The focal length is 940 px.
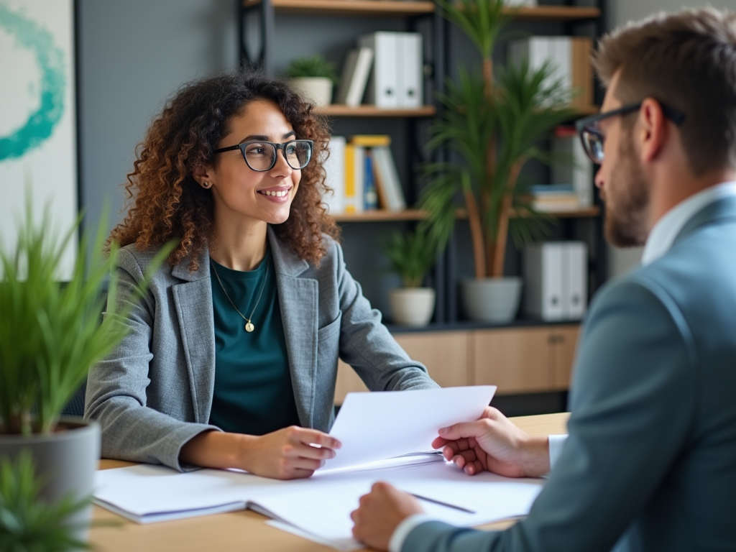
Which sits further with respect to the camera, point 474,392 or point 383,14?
point 383,14

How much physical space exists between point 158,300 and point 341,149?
6.75ft

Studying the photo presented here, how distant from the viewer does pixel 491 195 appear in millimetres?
3959

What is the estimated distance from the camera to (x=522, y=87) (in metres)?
3.87

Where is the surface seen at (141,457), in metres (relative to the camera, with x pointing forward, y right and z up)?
(1.52, -0.37, -0.29)

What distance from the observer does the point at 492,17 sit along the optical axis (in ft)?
12.7

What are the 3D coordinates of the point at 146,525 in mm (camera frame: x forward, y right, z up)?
(1215, -285, -321)

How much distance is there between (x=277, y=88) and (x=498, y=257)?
2072 millimetres

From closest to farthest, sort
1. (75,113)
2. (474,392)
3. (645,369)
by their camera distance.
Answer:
1. (645,369)
2. (474,392)
3. (75,113)

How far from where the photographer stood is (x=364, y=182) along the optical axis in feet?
12.8

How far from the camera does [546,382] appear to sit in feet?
13.5

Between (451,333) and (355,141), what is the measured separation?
0.89m

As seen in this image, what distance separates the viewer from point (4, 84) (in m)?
3.41

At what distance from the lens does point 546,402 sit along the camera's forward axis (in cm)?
448

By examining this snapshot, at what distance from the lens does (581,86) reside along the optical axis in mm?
4223

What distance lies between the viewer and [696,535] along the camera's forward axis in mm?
966

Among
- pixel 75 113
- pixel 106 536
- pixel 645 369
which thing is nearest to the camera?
pixel 645 369

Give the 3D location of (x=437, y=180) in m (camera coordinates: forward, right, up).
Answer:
(3.96, 0.29, 0.40)

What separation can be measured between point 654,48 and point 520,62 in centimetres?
314

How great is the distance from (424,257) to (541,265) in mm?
572

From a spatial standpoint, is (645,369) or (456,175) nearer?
(645,369)

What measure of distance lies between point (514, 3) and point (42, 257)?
348cm

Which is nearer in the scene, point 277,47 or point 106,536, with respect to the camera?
point 106,536
